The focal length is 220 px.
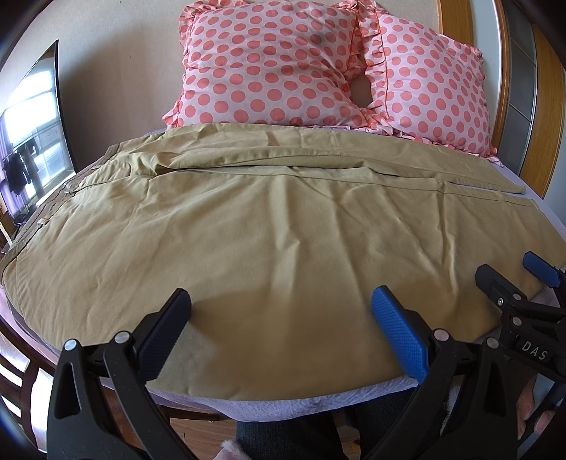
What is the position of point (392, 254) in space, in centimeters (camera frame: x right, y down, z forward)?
(7.7, 1.6, 13.9)

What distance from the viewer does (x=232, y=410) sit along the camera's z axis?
0.073 metres

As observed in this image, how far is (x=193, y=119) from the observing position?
14.80 inches

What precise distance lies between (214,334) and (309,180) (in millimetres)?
170

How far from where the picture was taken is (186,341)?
0.093 meters

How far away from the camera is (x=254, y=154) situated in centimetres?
23.0

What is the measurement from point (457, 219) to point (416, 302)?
126 millimetres

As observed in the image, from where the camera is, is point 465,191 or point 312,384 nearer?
point 312,384

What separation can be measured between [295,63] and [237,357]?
0.507m

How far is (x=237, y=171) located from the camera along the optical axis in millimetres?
234

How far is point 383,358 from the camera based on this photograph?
84mm

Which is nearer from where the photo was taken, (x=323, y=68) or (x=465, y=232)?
(x=465, y=232)

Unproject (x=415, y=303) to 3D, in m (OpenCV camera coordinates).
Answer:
(0.079, 0.042, 0.107)

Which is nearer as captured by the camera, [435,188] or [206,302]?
[206,302]

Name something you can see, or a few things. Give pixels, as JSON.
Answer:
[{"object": "dark screen", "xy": [32, 134]}]

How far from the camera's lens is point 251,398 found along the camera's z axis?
2.87 inches

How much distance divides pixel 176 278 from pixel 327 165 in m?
0.194

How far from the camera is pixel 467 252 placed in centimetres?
13.4
